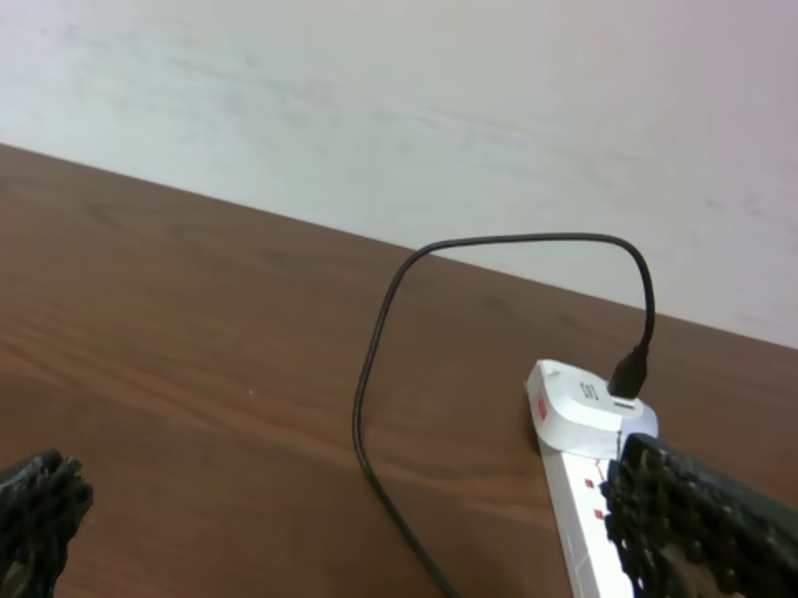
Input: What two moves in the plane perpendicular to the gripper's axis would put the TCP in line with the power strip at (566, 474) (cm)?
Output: right by 14.1 cm; down by 16.2 cm
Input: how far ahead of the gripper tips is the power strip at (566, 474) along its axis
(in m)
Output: about 0.180 m
